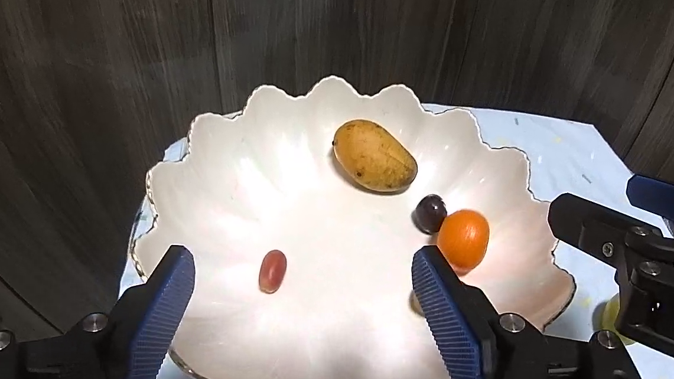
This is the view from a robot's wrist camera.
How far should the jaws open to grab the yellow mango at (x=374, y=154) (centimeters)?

5.2 centimeters

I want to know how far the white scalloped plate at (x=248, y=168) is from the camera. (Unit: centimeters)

28.8 centimeters

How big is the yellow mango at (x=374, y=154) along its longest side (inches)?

3.0 inches

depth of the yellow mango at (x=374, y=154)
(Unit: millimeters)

285 millimeters

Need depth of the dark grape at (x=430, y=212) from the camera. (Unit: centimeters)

26.3 centimeters

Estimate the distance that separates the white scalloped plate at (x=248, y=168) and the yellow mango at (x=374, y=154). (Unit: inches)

4.0 inches

